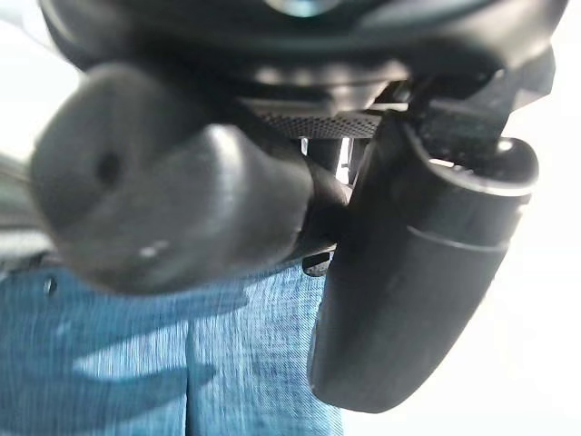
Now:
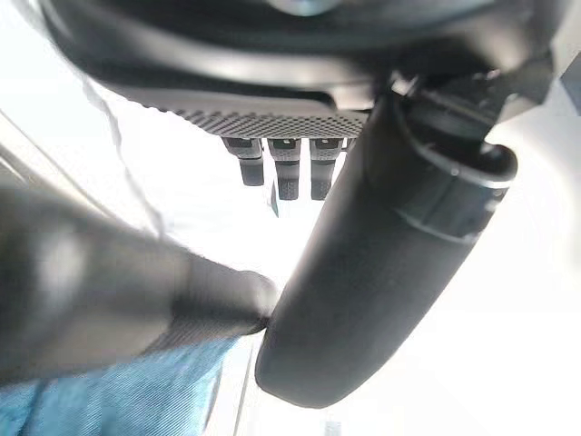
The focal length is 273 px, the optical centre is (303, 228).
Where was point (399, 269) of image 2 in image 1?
moved
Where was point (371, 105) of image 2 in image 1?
on the gripper
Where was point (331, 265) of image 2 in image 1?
moved
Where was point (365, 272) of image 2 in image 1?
moved
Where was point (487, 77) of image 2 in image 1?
on the gripper
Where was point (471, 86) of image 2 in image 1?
on the gripper
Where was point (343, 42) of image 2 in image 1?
on the gripper
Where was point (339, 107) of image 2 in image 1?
on the gripper
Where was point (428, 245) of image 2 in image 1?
on the gripper
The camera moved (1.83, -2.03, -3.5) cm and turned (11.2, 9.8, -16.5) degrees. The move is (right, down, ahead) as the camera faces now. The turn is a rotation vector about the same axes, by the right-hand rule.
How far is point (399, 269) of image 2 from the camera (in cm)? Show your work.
Same point in image 1: it moved, so can't triangulate
Estimated depth ~ 6.4 cm
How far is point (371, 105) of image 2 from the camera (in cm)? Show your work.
Same point in image 1: it moves with the camera, so can't triangulate
Estimated depth ~ 6.8 cm
